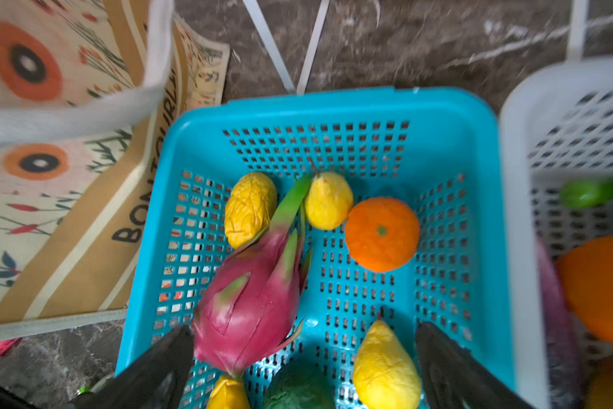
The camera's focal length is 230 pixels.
<question>With a barrier placed midway between the yellow pear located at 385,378 and the pink dragon fruit located at 246,309, which side of it in the image, right or left, would the arm reach to grab the pink dragon fruit located at 246,309?</question>
<answer>left</answer>
<question>Told to pick the object farther left in the photo, which should the robot choose: the yellow pear or the pink dragon fruit located at 246,309?</question>
<answer>the pink dragon fruit</answer>
